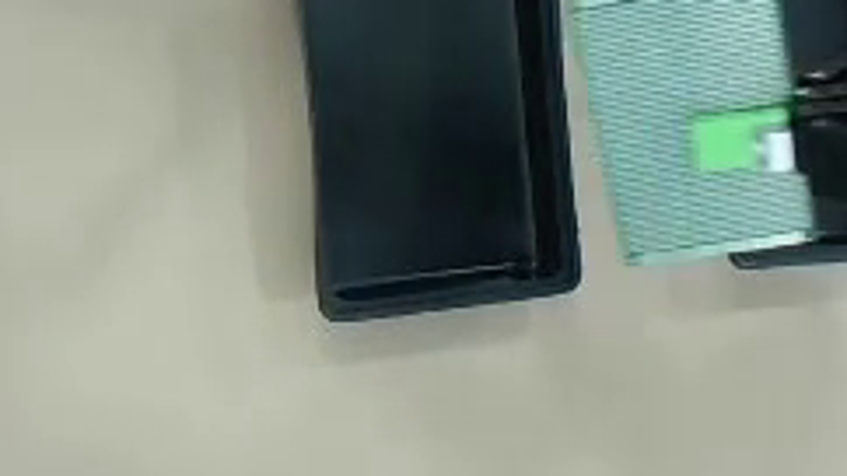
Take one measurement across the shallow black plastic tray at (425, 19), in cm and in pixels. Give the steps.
Real size ≈ 12.8 cm
Edges: (314, 125), (565, 106)
Size in the image = sqrt((565 - 314)^2 + (125 - 106)^2) = 252 px
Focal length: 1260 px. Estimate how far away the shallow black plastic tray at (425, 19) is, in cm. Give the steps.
Depth = focal length * real size / size in the image = 1260 * 12.8 / 252 = 64.0 cm
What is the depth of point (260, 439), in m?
0.62
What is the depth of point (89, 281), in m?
0.58
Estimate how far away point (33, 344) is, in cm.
57.1
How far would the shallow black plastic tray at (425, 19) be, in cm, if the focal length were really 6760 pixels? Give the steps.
Depth = focal length * real size / size in the image = 6760 * 12.8 / 252 = 343.4 cm
